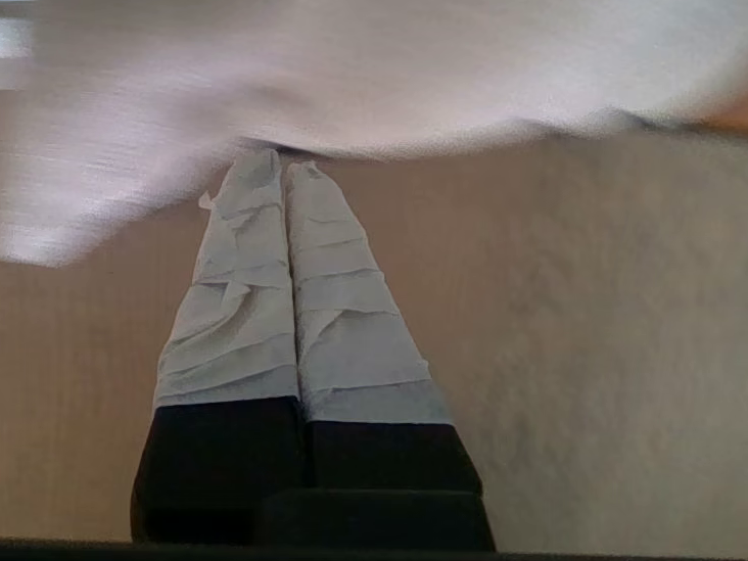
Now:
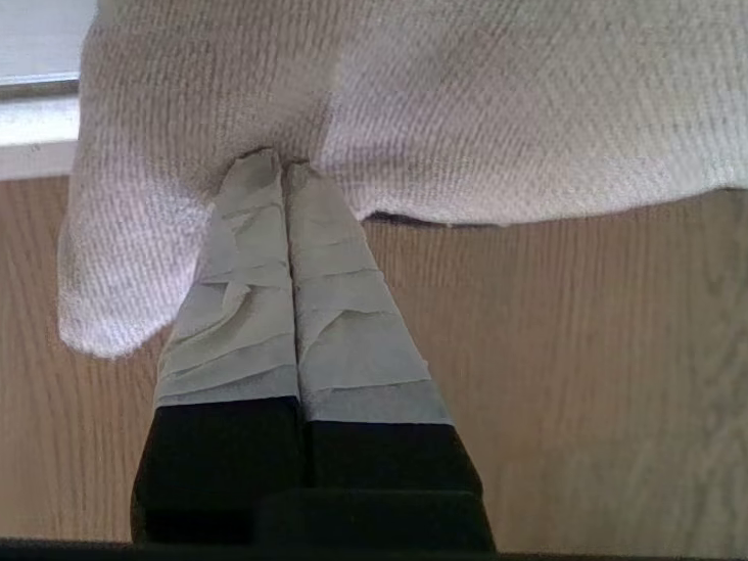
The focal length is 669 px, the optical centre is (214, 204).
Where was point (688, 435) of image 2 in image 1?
[496, 334]
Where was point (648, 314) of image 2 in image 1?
[470, 232]
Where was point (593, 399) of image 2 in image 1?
[423, 304]
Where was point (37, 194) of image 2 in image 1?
out of view
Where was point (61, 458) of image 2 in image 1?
out of view
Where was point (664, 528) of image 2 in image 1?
[475, 411]
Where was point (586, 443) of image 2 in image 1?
[415, 342]
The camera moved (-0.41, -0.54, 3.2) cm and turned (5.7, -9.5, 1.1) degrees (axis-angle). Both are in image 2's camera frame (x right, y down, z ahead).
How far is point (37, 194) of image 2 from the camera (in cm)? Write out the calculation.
Match in image 1: out of view, so can't triangulate
Depth ≈ 30.5 cm
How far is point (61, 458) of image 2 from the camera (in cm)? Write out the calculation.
Match in image 1: out of view, so can't triangulate
Depth ≈ 35.2 cm
